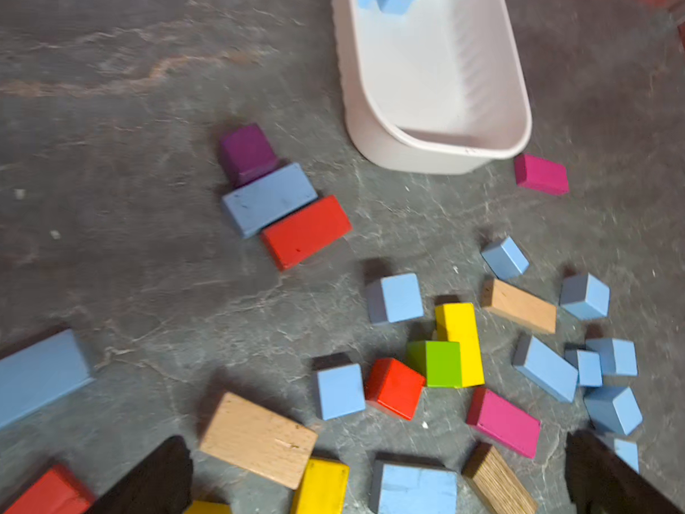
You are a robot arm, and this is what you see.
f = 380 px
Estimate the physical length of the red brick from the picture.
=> 0.063m
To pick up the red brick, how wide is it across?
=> 0.031m
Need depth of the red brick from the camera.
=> 0.275m
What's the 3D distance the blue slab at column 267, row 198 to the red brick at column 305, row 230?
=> 0.034m
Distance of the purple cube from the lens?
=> 0.255m
